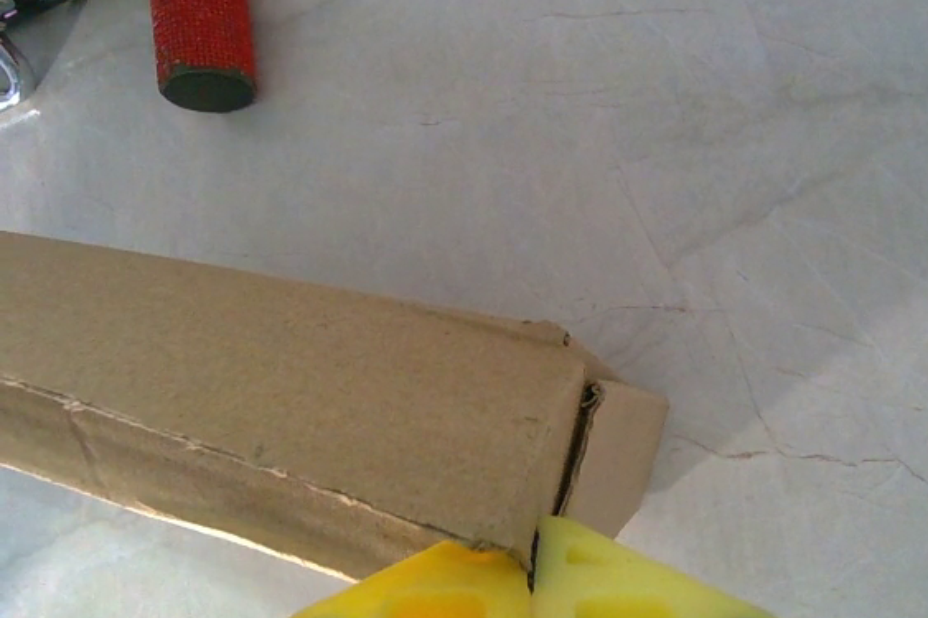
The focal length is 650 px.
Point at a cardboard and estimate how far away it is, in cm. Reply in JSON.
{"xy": [338, 429], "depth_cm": 9.4}
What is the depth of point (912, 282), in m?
0.21
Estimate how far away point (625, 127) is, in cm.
24.1
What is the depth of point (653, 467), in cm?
22.7
